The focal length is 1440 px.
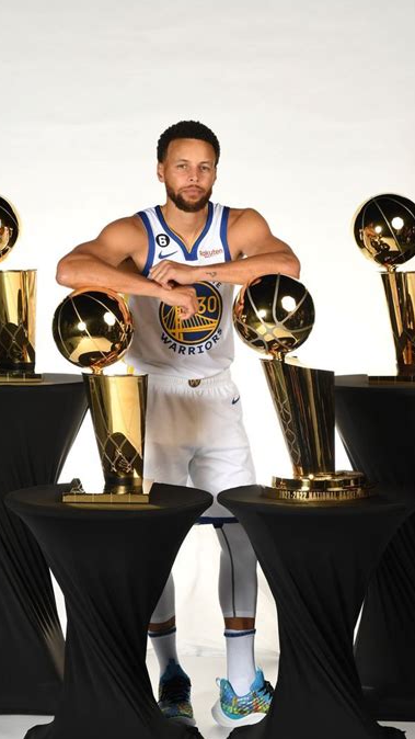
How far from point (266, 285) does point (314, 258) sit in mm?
2161

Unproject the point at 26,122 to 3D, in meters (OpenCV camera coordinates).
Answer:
(-0.69, -0.94, 5.46)

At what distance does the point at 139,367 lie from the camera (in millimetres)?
3817

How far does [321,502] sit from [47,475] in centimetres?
90

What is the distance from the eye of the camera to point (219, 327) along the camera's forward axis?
3773 millimetres

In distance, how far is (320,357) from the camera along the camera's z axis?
17.8ft

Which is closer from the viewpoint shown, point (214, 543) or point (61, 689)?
point (61, 689)

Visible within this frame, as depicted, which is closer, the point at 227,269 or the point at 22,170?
the point at 227,269

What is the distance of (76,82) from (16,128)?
0.28m

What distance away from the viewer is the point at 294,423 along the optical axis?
10.9 feet

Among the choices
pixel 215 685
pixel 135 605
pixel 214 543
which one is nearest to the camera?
pixel 135 605

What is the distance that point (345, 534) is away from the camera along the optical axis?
3.10 m

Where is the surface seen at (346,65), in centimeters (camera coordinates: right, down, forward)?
(52, -114, 540)

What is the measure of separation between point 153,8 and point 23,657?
106 inches

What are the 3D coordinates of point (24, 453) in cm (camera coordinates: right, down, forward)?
(-47, 22, 371)

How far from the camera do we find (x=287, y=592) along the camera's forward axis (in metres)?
3.21

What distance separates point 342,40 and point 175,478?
2301 millimetres

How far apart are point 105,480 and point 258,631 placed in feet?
4.53

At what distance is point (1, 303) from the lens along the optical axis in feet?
12.9

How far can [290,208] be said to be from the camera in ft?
17.8

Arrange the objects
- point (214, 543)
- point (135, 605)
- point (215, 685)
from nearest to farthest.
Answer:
point (135, 605) < point (215, 685) < point (214, 543)

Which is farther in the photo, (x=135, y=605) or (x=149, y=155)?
(x=149, y=155)

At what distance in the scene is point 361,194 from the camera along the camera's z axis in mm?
5450
